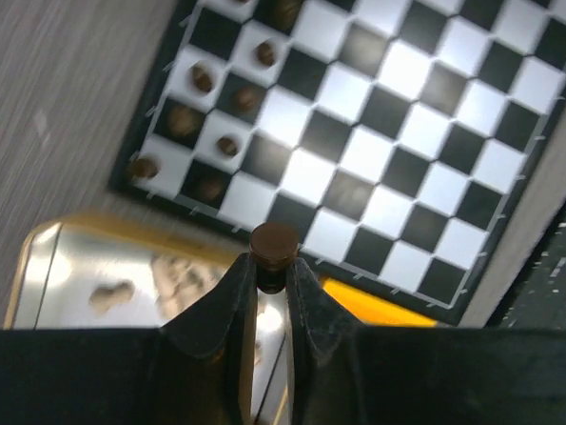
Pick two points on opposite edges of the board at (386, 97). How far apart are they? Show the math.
Actual span: about 28.0 cm
Edges: (175, 12), (538, 159)
Span in the image = sqrt((538 - 175)^2 + (159 - 12)^2) = 392 px
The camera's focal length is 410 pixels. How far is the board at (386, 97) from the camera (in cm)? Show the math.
Depth = focal length * actual span / span in the image = 410 * 28.0 / 392 = 29.3 cm
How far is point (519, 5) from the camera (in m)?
0.29
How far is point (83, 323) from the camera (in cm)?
30.2
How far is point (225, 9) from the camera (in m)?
0.27
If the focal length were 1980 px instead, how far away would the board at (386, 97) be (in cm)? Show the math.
Depth = focal length * actual span / span in the image = 1980 * 28.0 / 392 = 141.4 cm
